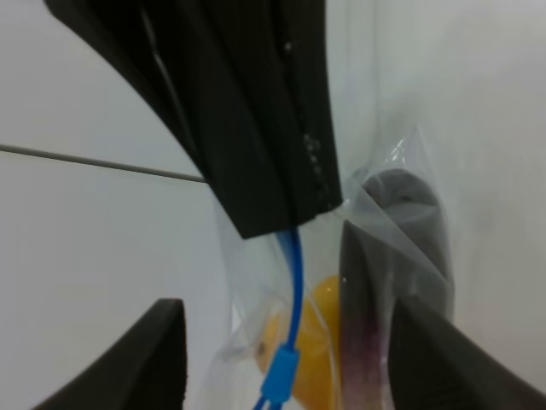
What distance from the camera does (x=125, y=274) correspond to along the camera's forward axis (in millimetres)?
426

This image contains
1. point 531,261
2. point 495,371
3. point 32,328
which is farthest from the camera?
point 32,328

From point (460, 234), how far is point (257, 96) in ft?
0.484

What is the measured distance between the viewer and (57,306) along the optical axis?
0.394 meters

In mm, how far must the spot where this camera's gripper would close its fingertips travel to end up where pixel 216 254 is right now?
344

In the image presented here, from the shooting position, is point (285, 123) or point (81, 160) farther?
point (81, 160)

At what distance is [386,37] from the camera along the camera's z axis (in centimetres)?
27.5

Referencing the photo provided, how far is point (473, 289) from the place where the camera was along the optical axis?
207 mm

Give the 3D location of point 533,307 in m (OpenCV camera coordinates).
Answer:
(0.090, 0.035, 0.184)

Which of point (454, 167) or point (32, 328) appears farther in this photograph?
point (32, 328)

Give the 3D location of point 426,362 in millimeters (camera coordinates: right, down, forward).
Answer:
(28, 29, 99)

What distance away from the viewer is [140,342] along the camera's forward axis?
98mm

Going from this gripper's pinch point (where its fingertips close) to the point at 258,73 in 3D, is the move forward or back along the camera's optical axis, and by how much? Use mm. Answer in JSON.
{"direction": "back", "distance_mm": 28}

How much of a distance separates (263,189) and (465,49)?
0.162 meters

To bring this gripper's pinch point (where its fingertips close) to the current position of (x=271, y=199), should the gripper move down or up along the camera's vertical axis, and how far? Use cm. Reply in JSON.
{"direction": "up", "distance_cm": 3.2}

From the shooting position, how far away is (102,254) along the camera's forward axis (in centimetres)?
42.1

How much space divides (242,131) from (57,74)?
0.404 m

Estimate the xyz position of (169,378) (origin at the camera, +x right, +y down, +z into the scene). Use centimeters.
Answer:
(-2.2, 3.5, 10.7)

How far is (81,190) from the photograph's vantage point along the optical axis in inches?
16.91

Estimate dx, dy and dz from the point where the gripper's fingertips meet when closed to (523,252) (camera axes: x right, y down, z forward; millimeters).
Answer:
(86, -14, 65)

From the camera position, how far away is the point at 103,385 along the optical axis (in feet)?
0.277

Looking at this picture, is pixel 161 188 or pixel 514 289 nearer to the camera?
pixel 514 289

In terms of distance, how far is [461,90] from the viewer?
227 millimetres

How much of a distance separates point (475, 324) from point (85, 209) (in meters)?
0.326

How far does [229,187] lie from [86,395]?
4.8 cm

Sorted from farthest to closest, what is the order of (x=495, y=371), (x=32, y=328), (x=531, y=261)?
1. (x=32, y=328)
2. (x=531, y=261)
3. (x=495, y=371)

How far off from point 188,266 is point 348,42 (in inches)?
9.44
